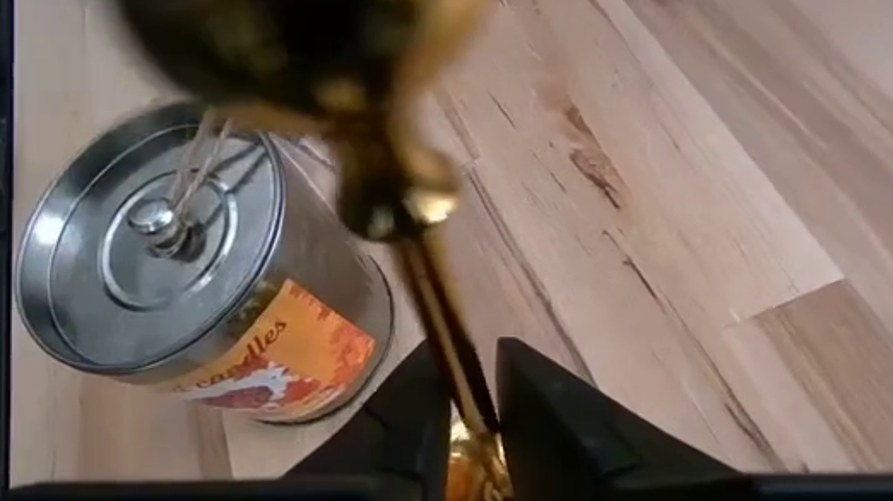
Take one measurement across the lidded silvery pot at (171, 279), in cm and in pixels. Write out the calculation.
Real size ≈ 11.6 cm
Edge pixels: (36, 209), (392, 309)
Size in the image = √((392 − 36)² + (309 − 209)²) = 370 px
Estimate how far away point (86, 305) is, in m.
0.145
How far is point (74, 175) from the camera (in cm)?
15.5
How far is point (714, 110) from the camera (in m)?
0.217
